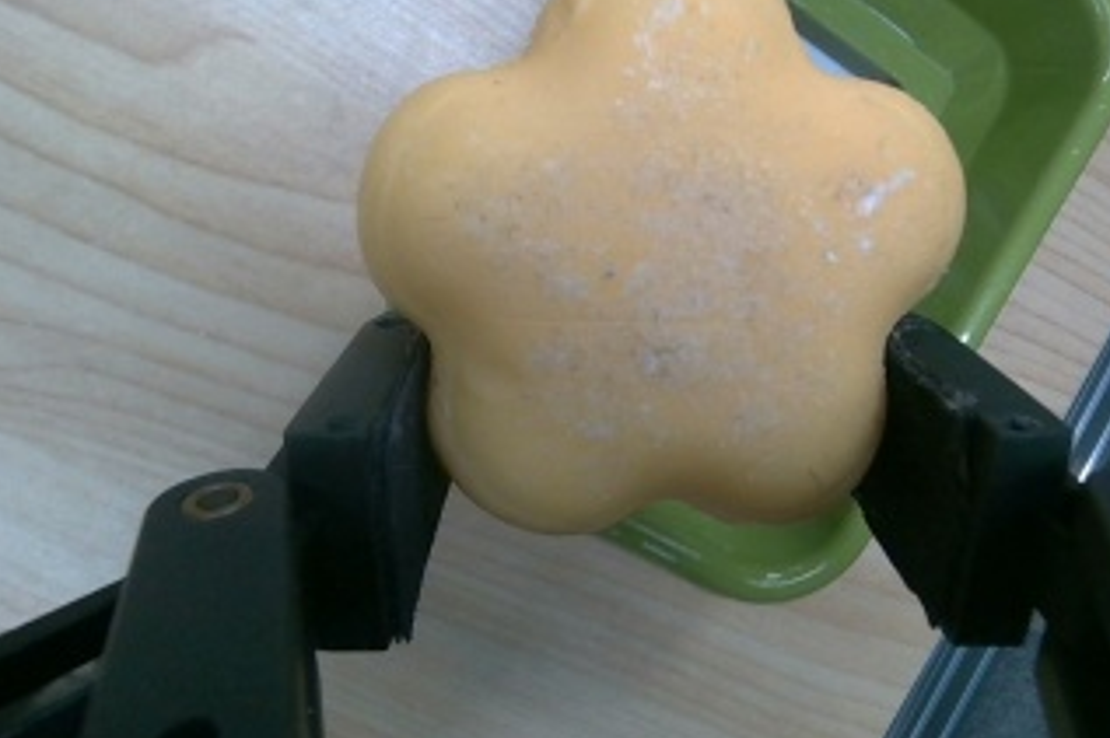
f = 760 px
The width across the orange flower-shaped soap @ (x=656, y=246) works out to 5.8 centimetres.
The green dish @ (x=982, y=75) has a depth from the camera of 15.9 centimetres.
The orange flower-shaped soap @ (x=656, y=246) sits 7.1 centimetres from the camera.
